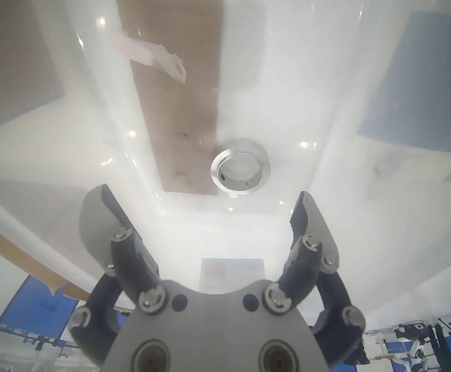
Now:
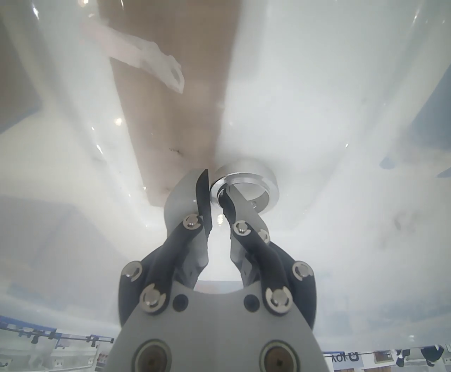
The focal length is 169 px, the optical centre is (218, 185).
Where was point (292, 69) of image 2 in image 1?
[272, 58]
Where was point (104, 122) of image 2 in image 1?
[125, 113]
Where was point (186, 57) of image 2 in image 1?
[187, 55]
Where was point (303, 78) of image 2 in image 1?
[282, 64]
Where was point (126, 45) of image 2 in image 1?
[142, 49]
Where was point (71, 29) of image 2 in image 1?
[101, 38]
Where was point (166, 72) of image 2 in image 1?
[172, 68]
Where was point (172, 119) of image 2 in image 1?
[178, 107]
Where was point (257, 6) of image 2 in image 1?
[238, 11]
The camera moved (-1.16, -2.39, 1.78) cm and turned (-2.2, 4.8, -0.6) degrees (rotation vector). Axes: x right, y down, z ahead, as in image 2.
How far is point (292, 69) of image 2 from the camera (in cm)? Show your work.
Same point in image 1: (272, 58)
Lens distortion: too large to triangulate
Depth ≈ 8.2 cm
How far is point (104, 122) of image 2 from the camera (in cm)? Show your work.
Same point in image 1: (125, 113)
Lens distortion: small
With the camera's turn undone = (125, 113) rotated by (2.2, -4.8, 0.6) degrees = (105, 100)
Disparity in y = 100 - 122 = -22 px
Pixels from centre = 100 - 185 = -85 px
Depth = (focal length * move down - pixels from centre * move ahead) / disparity = (169 * (-2.39) - (-85) * 1.78) / (-22) = (-403.91 - (-151.3)) / (-22) = -252.61 / (-22) = 11.5 cm
